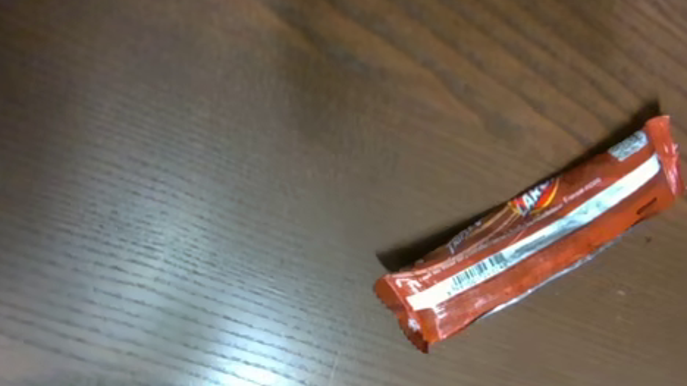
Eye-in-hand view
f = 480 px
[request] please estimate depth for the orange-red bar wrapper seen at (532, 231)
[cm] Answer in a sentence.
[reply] The orange-red bar wrapper seen at (532, 231) is at a depth of 24.4 centimetres.
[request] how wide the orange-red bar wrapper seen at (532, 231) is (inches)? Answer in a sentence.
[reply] The true width of the orange-red bar wrapper seen at (532, 231) is 1.8 inches.
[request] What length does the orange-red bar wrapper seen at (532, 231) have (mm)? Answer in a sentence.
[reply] From one end to the other, the orange-red bar wrapper seen at (532, 231) is roughly 171 millimetres.
